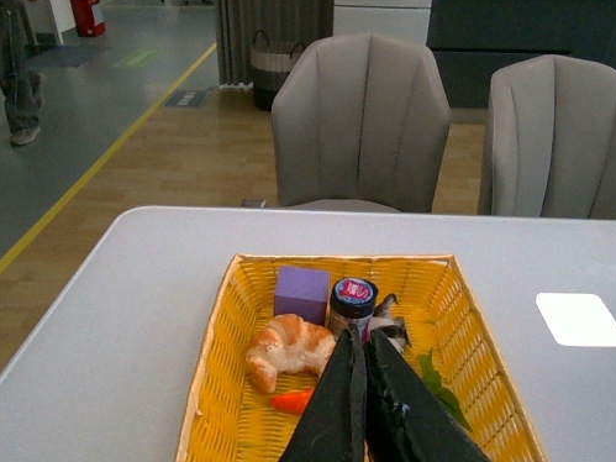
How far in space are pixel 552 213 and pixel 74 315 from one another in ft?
3.507

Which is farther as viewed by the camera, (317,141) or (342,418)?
(317,141)

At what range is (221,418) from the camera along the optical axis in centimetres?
43.7

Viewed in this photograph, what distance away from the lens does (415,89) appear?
44.14 inches

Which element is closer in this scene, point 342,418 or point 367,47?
point 342,418

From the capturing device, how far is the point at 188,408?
398 mm

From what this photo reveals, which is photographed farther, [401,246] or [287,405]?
[401,246]

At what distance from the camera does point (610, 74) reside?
107.6 cm

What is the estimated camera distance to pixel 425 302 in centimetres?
61.1

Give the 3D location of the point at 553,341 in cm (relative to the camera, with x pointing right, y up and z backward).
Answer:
(29.4, -13.2, -58.0)

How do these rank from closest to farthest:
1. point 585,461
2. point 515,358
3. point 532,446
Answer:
point 532,446
point 585,461
point 515,358

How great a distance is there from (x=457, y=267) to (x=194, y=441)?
1.178ft

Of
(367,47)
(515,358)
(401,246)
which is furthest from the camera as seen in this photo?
(367,47)

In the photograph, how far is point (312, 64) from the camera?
3.787 ft

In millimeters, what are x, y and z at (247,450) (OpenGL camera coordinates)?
(-54, -197, -436)

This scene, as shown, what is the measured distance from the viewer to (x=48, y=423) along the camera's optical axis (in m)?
0.482

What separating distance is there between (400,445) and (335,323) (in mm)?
452

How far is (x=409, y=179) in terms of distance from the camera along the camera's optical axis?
1.216m

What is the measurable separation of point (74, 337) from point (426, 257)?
436mm

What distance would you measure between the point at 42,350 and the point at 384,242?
0.490 m

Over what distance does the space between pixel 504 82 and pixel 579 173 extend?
28.9 centimetres

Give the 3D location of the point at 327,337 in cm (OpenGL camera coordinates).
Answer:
(2.1, -11.1, -51.1)

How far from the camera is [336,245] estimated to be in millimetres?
766
